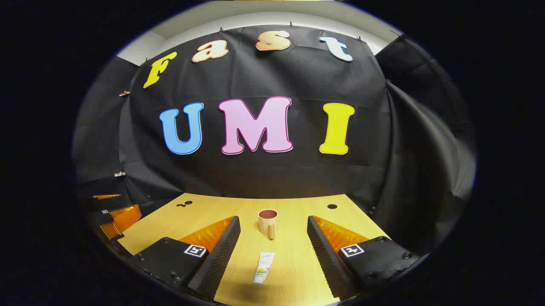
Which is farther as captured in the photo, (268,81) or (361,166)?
(361,166)

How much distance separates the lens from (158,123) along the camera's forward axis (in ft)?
1.944

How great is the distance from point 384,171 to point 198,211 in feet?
3.764

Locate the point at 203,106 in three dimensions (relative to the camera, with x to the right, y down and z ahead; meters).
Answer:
(-0.350, -0.287, 0.589)

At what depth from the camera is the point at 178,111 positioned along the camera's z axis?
584 mm

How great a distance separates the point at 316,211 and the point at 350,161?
364 millimetres

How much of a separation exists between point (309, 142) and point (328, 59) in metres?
0.549

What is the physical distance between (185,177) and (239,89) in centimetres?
67.6

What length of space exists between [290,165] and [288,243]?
42.7 cm

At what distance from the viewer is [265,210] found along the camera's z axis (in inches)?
19.54

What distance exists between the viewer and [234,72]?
0.541 meters

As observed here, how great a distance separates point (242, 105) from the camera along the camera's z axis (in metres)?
0.594

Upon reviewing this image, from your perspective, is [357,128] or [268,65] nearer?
[268,65]

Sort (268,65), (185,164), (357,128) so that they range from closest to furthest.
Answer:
(268,65) < (357,128) < (185,164)

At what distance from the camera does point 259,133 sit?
2.091ft

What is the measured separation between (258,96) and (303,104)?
0.217m

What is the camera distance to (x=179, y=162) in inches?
27.32

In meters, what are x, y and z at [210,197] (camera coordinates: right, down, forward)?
(-0.407, 0.302, 0.793)

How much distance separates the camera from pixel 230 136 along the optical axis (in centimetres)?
63.6

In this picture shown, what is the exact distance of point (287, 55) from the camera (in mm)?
511

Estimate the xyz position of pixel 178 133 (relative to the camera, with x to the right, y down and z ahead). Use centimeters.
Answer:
(-52.4, -14.6, 62.1)

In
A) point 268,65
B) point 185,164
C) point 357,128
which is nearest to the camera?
point 268,65

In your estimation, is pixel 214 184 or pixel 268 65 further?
pixel 214 184
